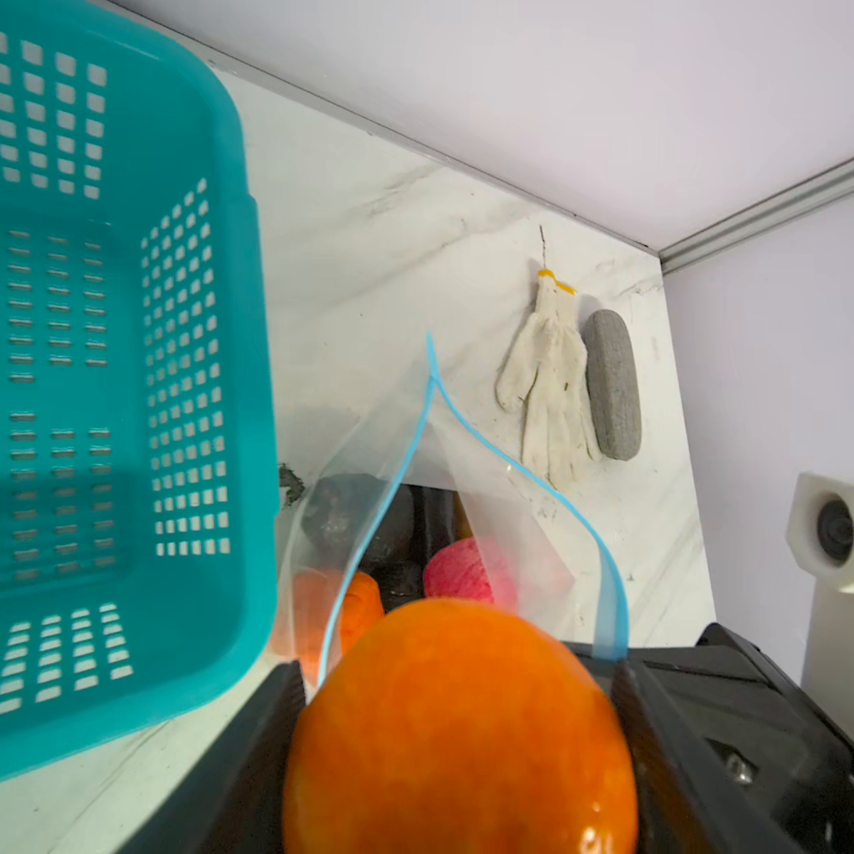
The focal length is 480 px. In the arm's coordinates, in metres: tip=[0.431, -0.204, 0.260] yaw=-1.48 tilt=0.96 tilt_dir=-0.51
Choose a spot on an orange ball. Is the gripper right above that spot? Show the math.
Orange ball: pixel (459, 731)
Going straight down, the gripper lands at: (455, 698)
Error right in the image: about -0.014 m
Error up in the image: about 0.001 m
Image right, in the arm's axes = (cos(yaw), sin(yaw)) = (cos(-1.48), sin(-1.48)) = (0.091, -0.996)
Image up, in the arm's axes = (-sin(yaw), cos(yaw)) = (0.996, 0.091)
Move = error right * image right + error up * image up = -0.014 * (0.091, -0.996) + 0.001 * (0.996, 0.091) = (0.000, 0.014) m
New position = tip + move = (0.431, -0.204) + (0.000, 0.014) = (0.431, -0.190) m
Length of the move = sqrt(0.000^2 + 0.014^2) = 0.014 m
Lined up (within 0.02 m)? 0.014 < 0.02, so yes
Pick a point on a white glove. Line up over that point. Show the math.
White glove: pixel (551, 386)
Going straight down, the gripper lands at: (455, 698)
Error right in the image: about 0.304 m
Error up in the image: about 0.190 m
Image right, in the arm's axes = (cos(yaw), sin(yaw)) = (cos(-1.48), sin(-1.48)) = (0.091, -0.996)
Image up, in the arm's axes = (-sin(yaw), cos(yaw)) = (0.996, 0.091)
Move = error right * image right + error up * image up = 0.304 * (0.091, -0.996) + 0.190 * (0.996, 0.091) = (0.217, -0.285) m
New position = tip + move = (0.431, -0.204) + (0.217, -0.285) = (0.648, -0.489) m
Length of the move = sqrt(0.217^2 + (-0.285)^2) = 0.358 m
Lined up already (within 0.02 m)? 0.358 >= 0.02, so no
